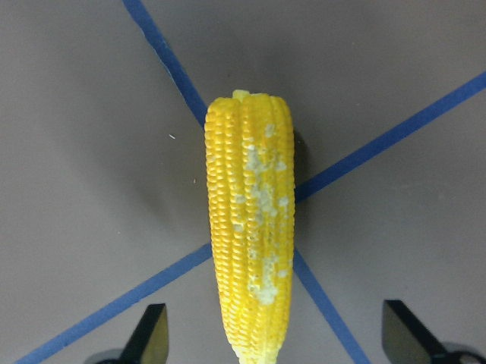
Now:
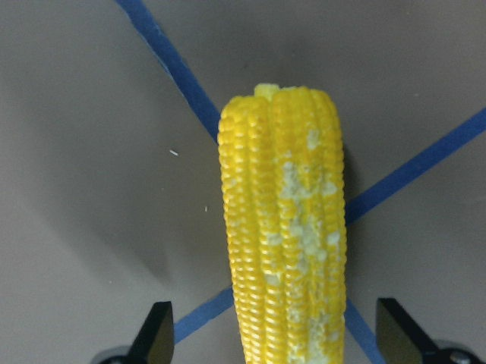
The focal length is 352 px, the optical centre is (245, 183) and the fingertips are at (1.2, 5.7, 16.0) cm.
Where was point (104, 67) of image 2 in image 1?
[122, 70]
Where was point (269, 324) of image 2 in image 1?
[235, 260]
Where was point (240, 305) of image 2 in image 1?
[215, 248]
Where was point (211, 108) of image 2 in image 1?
[201, 105]
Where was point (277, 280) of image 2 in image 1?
[241, 228]
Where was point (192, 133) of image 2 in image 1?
[186, 122]
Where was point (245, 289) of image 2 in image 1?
[219, 235]
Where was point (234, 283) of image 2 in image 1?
[212, 233]
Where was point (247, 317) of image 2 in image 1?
[220, 257]
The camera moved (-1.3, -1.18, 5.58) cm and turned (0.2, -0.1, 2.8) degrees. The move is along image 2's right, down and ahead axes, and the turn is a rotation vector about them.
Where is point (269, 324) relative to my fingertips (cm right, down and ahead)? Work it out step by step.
In image 1: (235, 260)
Lens distortion: small
With the camera's turn undone = (235, 260) rotated by (-0.2, 0.1, -2.8) degrees = (239, 262)
Shift in y = 262 - 324 = -62 px
Pixels from centre = 262 - 183 = 79 px
Depth = (focal length · move down - pixels from centre · move ahead) / shift = (352 · (-1.18) - 79 · 5.58) / (-62) = (-415.36 - 440.82) / (-62) = -856.18 / (-62) = 13.8 cm
Right of the camera = (x - centre x) · depth / focal length = (269 - 245) · 13.8 / 352 = 0.9 cm
Down from the camera = (y - centre y) · depth / focal length = (324 - 183) · 13.8 / 352 = 5.5 cm
Offset = (right, down, depth) - fingertips = (0.9, 5.5, 13.8) - (1.2, 5.7, 16.0) = (-0.3, -0.2, -2.2) cm
Is that point where the fingertips would close? yes
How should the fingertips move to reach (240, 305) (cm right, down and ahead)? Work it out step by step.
In image 1: (215, 248)
Lens distortion: small
With the camera's turn undone = (215, 248) rotated by (-0.2, 0.1, -2.8) degrees = (219, 251)
Shift in y = 251 - 305 = -54 px
Pixels from centre = 251 - 183 = 68 px
Depth = (focal length · move down - pixels from centre · move ahead) / shift = (352 · (-1.18) - 68 · 5.58) / (-54) = (-415.36 - 379.44) / (-54) = -794.8 / (-54) = 14.7 cm
Right of the camera = (x - centre x) · depth / focal length = (240 - 245) · 14.7 / 352 = -0.2 cm
Down from the camera = (y - centre y) · depth / focal length = (305 - 183) · 14.7 / 352 = 5.1 cm
Offset = (right, down, depth) - fingertips = (-0.2, 5.1, 14.7) - (1.2, 5.7, 16.0) = (-1.4, -0.6, -1.3) cm
Is that point where the fingertips would close? yes
